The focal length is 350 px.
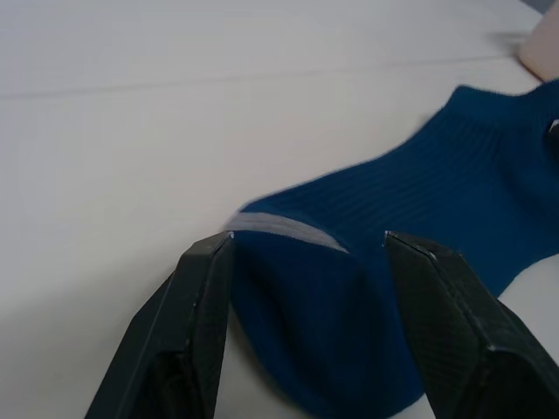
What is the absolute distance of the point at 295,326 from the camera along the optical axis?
0.282 feet

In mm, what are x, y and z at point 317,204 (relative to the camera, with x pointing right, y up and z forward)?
(13, 1, 117)

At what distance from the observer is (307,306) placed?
3.46 inches

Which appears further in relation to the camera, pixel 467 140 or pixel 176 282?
pixel 467 140

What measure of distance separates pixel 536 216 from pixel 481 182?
0.03 metres

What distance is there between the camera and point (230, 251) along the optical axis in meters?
0.08

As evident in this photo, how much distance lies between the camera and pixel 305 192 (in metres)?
0.12

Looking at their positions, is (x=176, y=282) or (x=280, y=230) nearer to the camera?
(x=176, y=282)

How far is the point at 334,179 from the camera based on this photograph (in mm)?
126

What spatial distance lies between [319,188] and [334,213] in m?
0.01

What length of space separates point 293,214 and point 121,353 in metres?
0.07

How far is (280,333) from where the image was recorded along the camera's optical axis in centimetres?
8.6

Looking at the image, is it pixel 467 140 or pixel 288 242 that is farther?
pixel 467 140

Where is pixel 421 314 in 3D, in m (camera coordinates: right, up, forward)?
(0.030, -0.022, 0.072)

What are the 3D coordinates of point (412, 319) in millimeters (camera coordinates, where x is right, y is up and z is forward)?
(29, -25, 76)

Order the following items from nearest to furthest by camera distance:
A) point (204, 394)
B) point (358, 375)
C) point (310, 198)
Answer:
1. point (204, 394)
2. point (358, 375)
3. point (310, 198)

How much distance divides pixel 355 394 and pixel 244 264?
0.04 metres

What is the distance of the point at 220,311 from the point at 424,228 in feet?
0.27

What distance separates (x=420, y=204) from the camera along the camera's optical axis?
0.428 feet

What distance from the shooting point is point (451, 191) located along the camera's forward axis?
13.9 centimetres

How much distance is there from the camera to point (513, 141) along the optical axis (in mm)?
165

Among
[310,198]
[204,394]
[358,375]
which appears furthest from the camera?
[310,198]

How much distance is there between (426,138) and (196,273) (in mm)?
130
